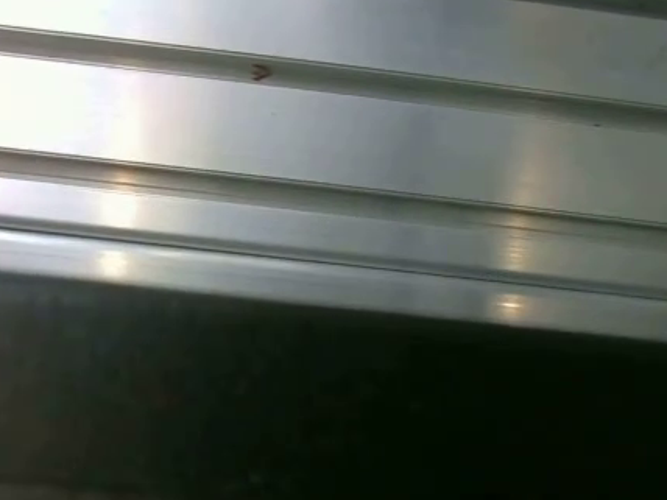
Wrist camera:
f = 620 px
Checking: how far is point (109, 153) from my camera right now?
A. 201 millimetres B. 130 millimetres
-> A.
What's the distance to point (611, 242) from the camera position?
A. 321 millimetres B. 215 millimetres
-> B.
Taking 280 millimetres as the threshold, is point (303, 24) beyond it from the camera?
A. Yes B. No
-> B.
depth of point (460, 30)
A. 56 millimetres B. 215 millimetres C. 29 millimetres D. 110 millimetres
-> B.
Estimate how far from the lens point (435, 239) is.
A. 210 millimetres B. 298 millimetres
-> A.
